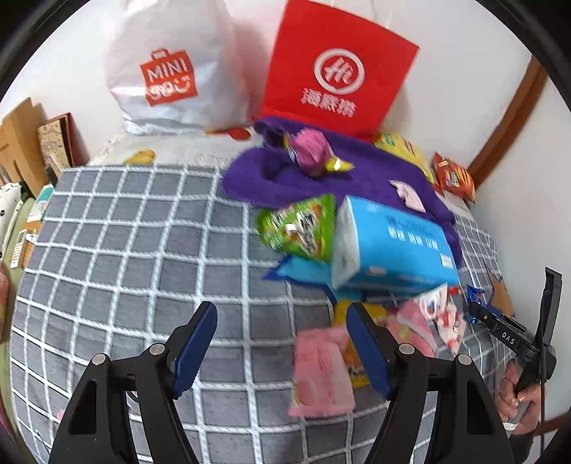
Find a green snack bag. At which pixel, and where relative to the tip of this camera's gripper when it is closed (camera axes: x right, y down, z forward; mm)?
(299, 228), offset (17, -51, 64)

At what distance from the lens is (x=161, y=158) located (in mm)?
268

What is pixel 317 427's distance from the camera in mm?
133

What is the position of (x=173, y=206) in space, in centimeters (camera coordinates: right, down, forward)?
(-12.1, -4.6, 22.1)

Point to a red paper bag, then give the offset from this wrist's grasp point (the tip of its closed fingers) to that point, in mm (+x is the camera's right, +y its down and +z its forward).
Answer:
[339, 71], offset (94, -320, 133)

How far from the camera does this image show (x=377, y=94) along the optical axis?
0.937 ft

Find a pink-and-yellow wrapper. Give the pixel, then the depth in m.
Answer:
(310, 152), 0.246 m

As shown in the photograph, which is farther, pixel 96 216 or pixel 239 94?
pixel 239 94

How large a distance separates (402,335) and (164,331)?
19.0 cm

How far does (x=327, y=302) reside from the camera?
0.676ft

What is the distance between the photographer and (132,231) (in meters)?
0.194

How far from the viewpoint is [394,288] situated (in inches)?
8.21

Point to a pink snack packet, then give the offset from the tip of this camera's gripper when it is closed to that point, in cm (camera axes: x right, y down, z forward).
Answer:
(321,371), offset (2.8, 5.3, 0.5)

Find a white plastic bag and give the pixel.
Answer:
[171, 67]

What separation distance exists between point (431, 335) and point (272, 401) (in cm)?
14.2

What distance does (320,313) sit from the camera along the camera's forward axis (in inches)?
7.78

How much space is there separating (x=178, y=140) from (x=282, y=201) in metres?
0.226

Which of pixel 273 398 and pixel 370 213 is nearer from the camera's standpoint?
pixel 273 398

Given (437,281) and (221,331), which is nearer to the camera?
(221,331)

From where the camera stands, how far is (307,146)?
0.823 ft

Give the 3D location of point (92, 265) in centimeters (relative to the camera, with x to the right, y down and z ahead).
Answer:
(-19.2, 1.9, 16.1)

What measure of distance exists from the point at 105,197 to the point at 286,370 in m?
0.276
